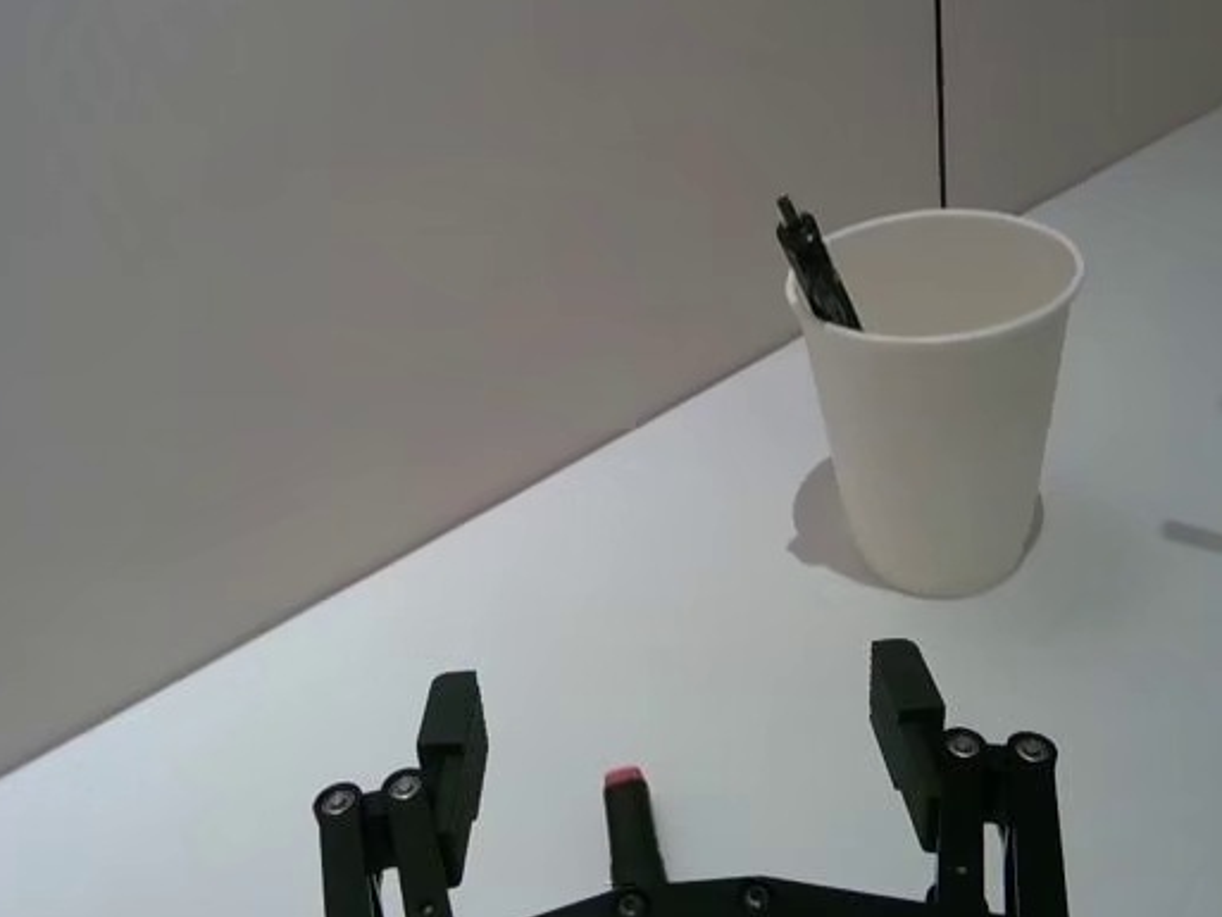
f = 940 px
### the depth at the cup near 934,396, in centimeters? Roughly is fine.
27 centimeters.

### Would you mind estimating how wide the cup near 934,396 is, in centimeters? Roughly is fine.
7 centimeters.

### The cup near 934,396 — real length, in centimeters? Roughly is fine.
13 centimeters.

